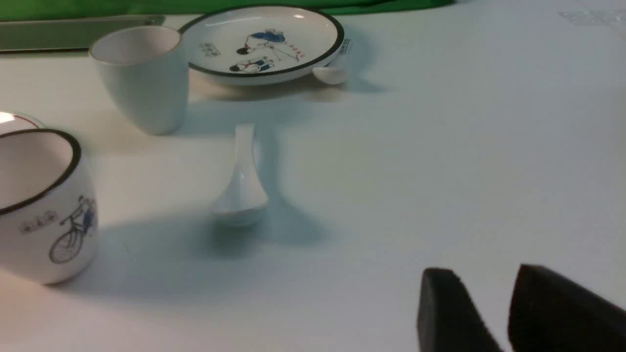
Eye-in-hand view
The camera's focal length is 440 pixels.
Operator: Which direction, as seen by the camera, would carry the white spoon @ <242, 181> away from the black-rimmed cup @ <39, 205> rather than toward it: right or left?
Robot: right
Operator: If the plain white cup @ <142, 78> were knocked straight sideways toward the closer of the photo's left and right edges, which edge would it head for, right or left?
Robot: left
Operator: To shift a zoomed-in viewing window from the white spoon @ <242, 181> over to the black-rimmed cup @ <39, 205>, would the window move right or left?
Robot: left
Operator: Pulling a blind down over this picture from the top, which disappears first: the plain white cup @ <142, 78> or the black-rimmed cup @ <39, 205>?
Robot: the plain white cup
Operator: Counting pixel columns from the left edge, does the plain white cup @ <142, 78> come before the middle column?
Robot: yes
